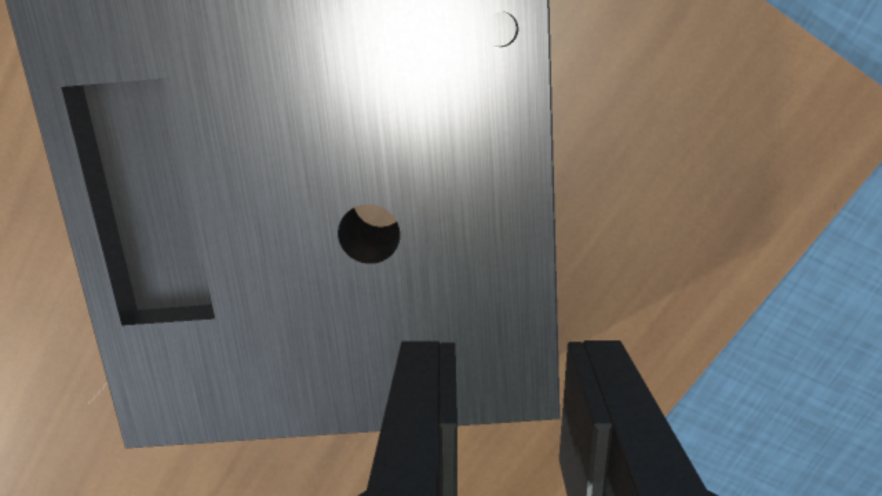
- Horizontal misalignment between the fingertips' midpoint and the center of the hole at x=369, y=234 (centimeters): 3.0 centimeters
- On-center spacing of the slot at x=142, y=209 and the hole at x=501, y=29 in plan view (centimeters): 8.9 centimeters
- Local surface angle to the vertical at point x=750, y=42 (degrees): 90°
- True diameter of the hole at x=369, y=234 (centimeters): 1.4 centimeters
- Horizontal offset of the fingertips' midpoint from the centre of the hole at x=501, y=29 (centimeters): 5.6 centimeters
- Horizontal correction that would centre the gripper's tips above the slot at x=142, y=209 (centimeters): 8.0 centimeters
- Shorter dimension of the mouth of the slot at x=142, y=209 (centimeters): 2.3 centimeters
